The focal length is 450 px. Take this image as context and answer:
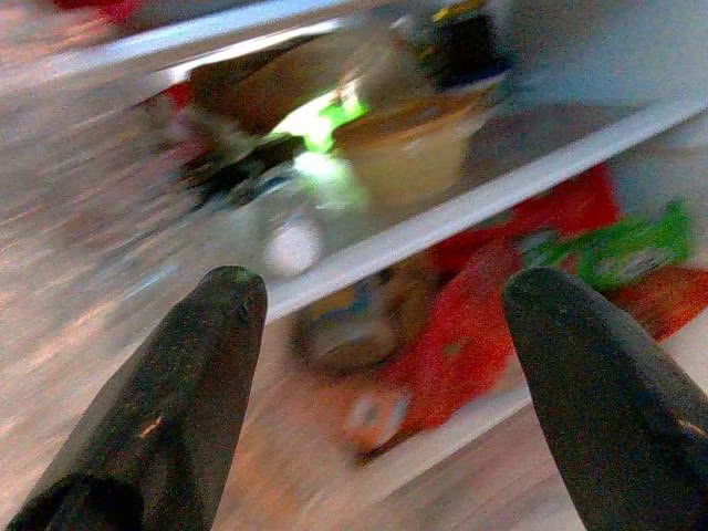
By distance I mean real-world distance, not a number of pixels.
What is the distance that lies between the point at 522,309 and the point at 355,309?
333 mm

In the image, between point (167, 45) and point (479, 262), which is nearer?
point (167, 45)

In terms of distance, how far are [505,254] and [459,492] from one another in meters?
0.265

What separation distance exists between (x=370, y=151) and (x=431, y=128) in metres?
0.051

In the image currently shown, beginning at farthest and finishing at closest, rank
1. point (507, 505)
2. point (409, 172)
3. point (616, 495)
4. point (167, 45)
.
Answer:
point (507, 505) → point (409, 172) → point (167, 45) → point (616, 495)

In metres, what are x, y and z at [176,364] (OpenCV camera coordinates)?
(-0.026, 0.014, 0.064)

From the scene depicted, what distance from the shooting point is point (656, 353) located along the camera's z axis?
67 mm

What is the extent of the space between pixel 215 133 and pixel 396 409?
13.77 inches

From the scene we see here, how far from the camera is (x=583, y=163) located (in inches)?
15.12

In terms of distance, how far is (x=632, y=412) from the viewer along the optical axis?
0.204ft

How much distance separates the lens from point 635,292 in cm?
44.6

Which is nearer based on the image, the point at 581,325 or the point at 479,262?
the point at 581,325

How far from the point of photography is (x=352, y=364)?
1.386 feet

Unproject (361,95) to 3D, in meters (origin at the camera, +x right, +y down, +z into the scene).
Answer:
(0.004, -0.211, 0.563)

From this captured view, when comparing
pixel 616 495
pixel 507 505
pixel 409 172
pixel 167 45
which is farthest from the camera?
pixel 507 505

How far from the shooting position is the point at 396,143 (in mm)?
350

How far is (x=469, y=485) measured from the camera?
487 mm

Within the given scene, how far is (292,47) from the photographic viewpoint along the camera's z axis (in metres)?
0.499

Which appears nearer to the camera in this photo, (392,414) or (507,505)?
(392,414)

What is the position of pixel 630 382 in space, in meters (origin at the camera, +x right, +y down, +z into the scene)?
(0.038, 0.017, 0.063)

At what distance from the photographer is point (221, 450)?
0.074 meters

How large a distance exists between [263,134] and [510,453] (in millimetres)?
452
